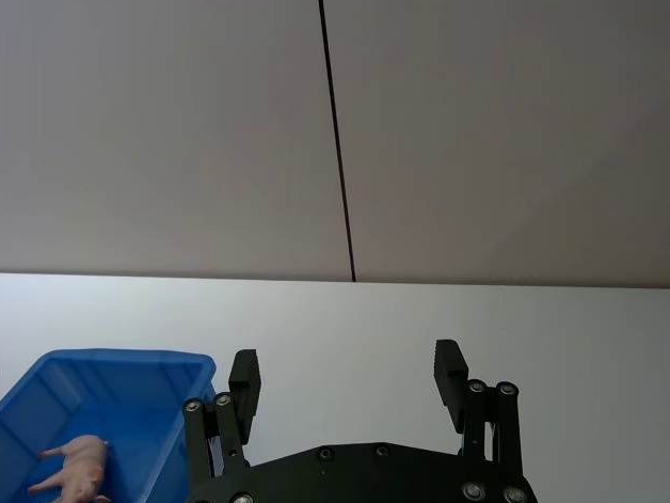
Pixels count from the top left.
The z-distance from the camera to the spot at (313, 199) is 498 mm.
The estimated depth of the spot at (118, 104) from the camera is 477 mm.
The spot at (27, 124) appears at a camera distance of 518 mm.
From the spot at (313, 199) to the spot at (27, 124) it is 371 mm.
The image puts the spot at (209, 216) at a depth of 544 mm.
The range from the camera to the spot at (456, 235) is 488 mm.
